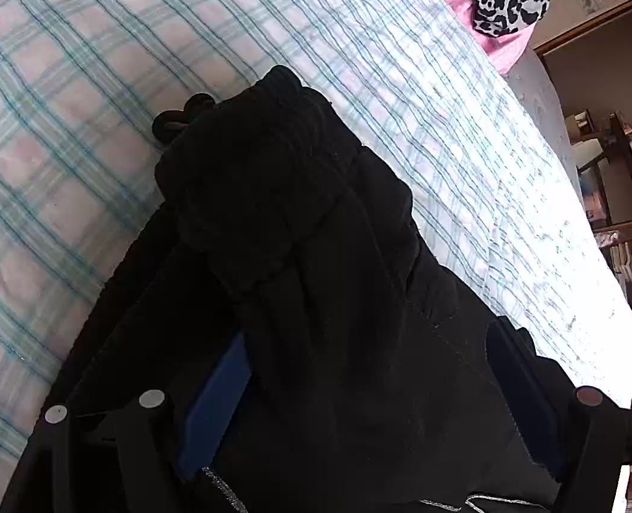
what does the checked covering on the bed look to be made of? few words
woven fabric, maybe cotton
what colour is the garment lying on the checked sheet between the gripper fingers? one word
black
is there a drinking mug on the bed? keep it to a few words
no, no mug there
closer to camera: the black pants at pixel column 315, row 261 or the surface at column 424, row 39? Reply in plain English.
That's the black pants at pixel column 315, row 261.
